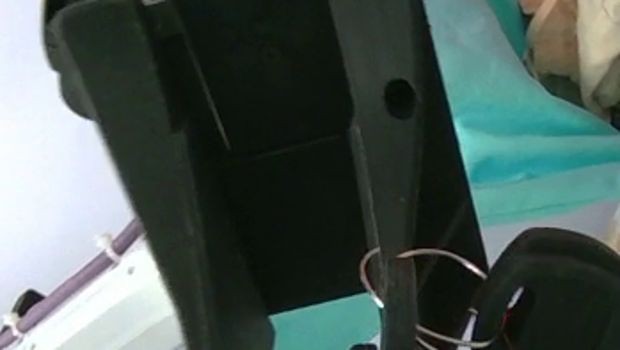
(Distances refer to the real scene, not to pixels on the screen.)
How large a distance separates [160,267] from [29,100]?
63.7 cm

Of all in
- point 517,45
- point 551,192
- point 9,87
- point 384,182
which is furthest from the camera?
point 9,87

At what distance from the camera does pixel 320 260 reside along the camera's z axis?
21.8 centimetres

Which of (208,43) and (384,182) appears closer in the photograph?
(384,182)

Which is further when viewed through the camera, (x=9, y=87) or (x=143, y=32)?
(x=9, y=87)

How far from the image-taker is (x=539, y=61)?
2.104ft

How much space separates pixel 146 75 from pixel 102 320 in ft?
0.755

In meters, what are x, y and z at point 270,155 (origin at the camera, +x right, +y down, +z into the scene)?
(-0.010, -0.005, 0.209)

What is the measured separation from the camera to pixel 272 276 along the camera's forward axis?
22.0 centimetres

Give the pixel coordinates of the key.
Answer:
(560, 311)

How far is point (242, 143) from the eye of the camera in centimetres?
20.8

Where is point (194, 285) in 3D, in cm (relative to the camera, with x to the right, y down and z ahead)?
(-2.6, 2.5, 17.8)

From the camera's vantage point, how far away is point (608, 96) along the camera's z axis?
61.8cm

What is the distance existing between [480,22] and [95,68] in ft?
1.523

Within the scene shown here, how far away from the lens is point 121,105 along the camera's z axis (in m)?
0.191

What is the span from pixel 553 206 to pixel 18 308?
364 mm

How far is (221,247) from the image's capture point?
19.5 cm

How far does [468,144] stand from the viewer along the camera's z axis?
598 mm
